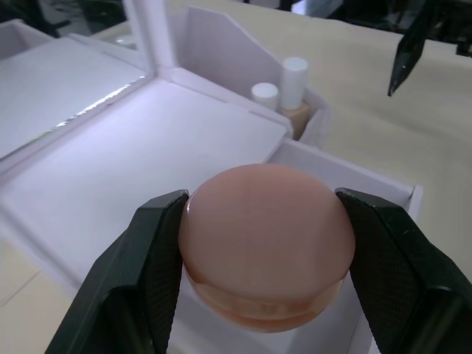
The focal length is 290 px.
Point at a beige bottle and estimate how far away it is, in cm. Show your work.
Position in the image: (266, 236)
Edges: (186, 209), (341, 281)
Apparent size = sqrt((341 - 186)^2 + (281 - 209)^2) = 171 px
Physical size ≈ 5.0 cm
Depth = focal length * physical size / apparent size = 290 * 5.0 / 171 = 8.5 cm
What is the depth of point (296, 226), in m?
0.09
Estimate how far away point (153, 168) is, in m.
0.19
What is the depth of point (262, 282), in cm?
7.7
